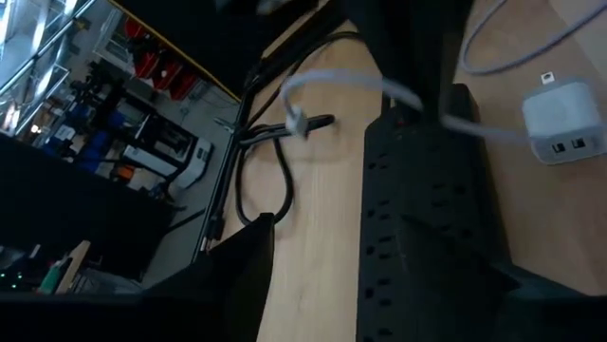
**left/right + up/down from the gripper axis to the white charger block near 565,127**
Move 13.4 centimeters right and 2.2 centimeters up.

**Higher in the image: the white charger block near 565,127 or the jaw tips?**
In the image, the white charger block near 565,127 appears higher than the jaw tips.

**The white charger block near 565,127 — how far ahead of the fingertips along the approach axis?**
About 7.2 centimeters along the axis.

